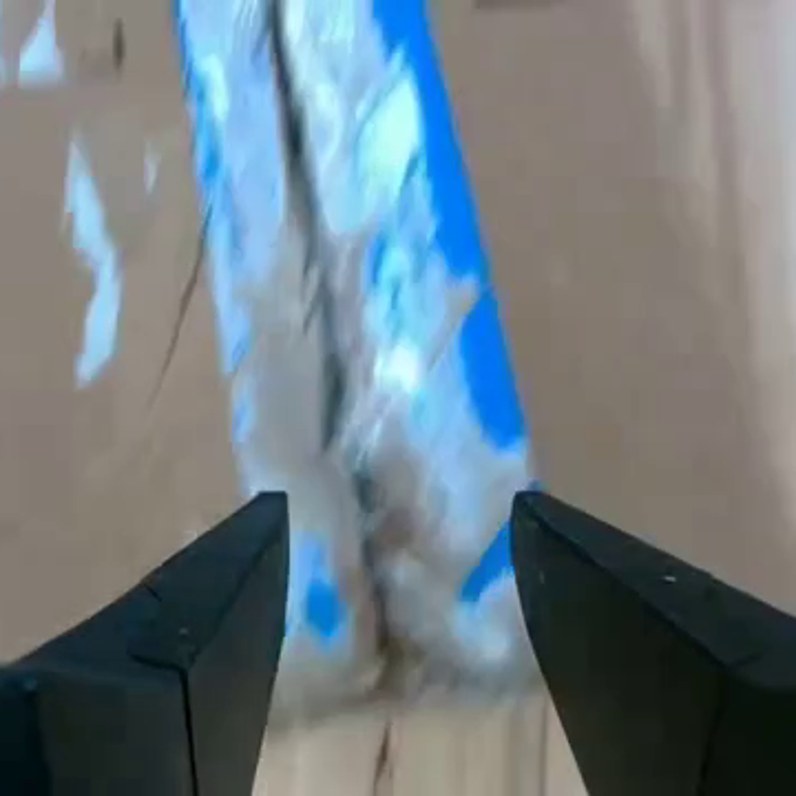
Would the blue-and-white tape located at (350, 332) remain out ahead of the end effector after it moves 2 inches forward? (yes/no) yes
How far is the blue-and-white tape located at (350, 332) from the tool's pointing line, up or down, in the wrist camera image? up: 0.4 inches
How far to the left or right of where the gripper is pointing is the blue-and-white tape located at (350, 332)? left: 0.3 inches
